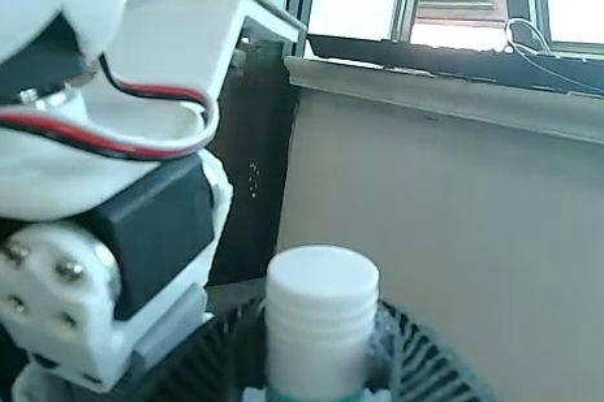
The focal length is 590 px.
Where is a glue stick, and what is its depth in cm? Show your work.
Pixel: (322, 289)
Endpoints: (267, 378), (366, 378)
Apparent size = 366 − 267 = 99 px
Physical size ≈ 2.0 cm
Distance from the camera = focal length × physical size / apparent size = 590 × 2.0 / 99 = 11.9 cm
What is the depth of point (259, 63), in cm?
70.4
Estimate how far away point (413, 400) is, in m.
0.095
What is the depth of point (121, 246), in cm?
11.1
